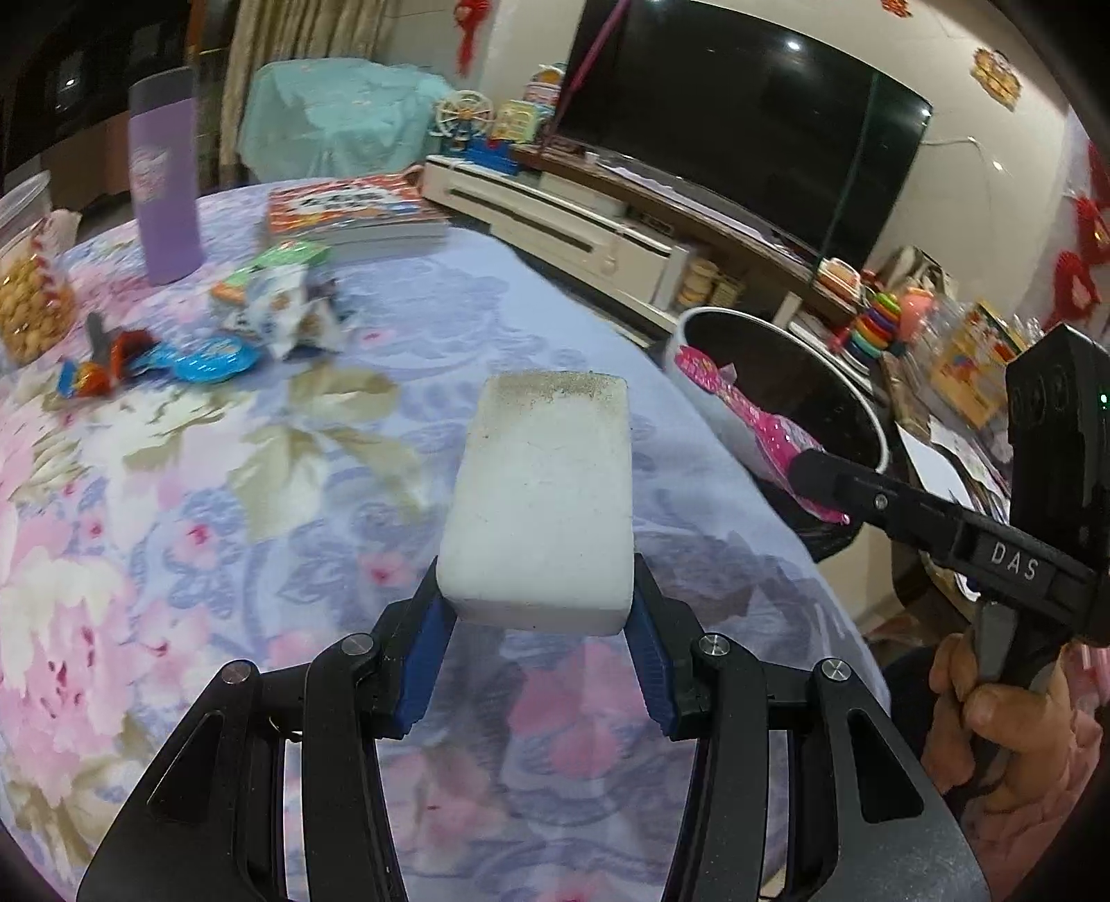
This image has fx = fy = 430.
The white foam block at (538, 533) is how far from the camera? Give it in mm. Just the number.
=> 99
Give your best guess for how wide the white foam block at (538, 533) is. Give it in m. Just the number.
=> 0.045
